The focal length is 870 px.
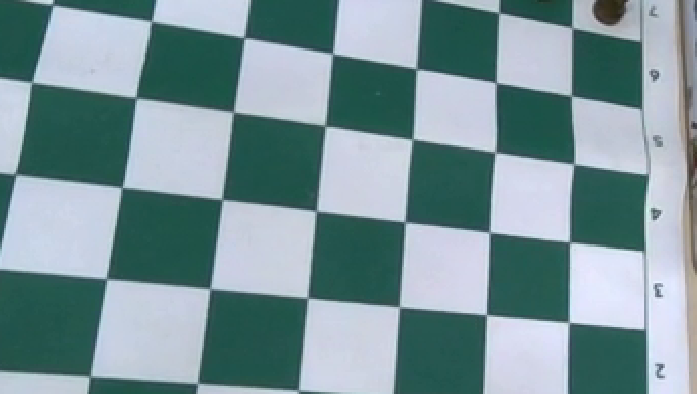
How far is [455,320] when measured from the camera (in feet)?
1.180

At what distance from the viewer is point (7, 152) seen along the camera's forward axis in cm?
36.2

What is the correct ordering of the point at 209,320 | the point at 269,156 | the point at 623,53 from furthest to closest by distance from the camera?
the point at 623,53 > the point at 269,156 > the point at 209,320

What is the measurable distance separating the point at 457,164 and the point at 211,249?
10.9cm

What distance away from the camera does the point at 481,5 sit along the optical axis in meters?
0.415

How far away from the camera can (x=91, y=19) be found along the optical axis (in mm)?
386

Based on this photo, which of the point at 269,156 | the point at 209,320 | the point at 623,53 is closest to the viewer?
the point at 209,320

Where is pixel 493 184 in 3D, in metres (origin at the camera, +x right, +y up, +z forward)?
(0.064, 0.006, 0.383)

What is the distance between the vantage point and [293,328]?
0.351 meters

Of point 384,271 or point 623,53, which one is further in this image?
point 623,53

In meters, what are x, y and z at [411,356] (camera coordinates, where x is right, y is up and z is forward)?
(0.026, -0.065, 0.352)

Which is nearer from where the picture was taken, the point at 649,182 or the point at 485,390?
the point at 485,390

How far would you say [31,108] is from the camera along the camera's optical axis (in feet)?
1.210

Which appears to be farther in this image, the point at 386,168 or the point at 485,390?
the point at 386,168

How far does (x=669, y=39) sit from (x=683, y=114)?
0.041m

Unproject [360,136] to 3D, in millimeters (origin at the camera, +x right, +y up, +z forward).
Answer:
(7, 25, 383)

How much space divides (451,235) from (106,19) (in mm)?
164

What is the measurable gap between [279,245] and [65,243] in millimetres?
77

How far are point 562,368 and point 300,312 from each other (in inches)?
4.41

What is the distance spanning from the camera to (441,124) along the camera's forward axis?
0.390 metres

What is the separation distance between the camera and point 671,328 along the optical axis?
37.0 cm

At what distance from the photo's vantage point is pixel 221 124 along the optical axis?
0.377 metres

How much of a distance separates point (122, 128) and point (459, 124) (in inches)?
5.41
